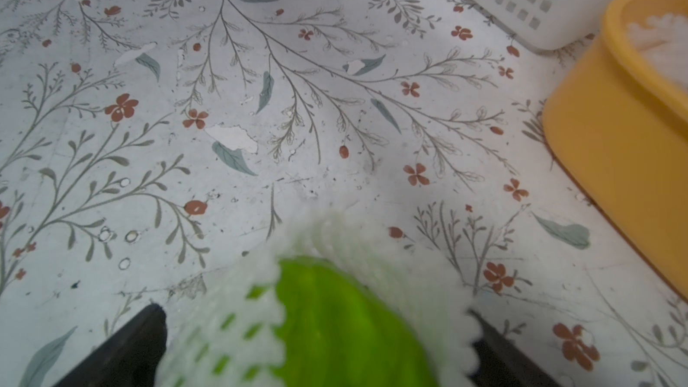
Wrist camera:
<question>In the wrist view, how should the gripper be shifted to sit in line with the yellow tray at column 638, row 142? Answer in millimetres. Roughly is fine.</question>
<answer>right by 143; up by 37</answer>
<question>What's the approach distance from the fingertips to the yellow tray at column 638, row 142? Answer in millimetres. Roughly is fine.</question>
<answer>54</answer>
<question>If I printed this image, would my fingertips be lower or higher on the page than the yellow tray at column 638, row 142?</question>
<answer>lower</answer>
